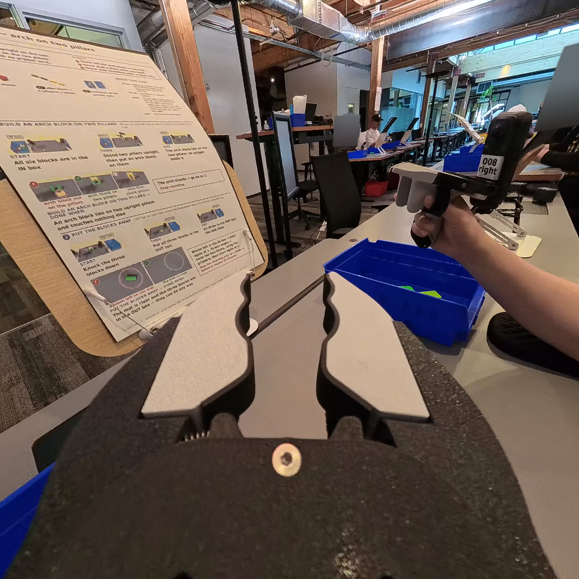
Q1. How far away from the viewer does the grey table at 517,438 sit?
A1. 0.310 meters

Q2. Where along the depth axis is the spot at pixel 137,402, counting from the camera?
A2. 0.063 meters

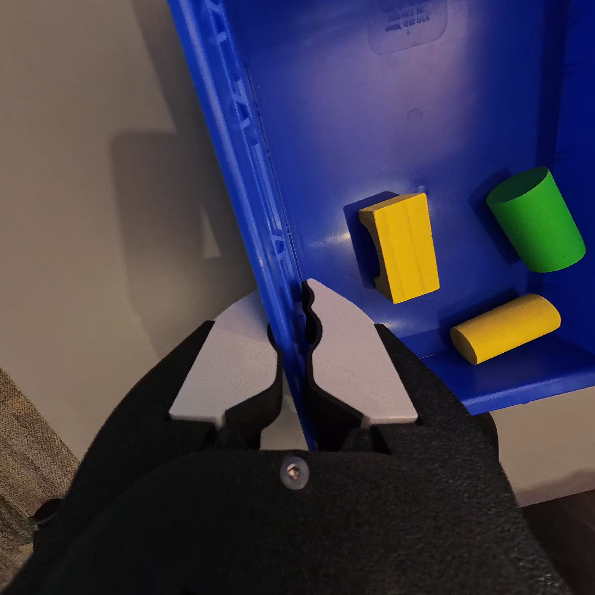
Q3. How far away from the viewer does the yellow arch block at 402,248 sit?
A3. 0.148 meters

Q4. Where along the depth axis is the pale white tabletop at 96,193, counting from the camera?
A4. 0.156 meters

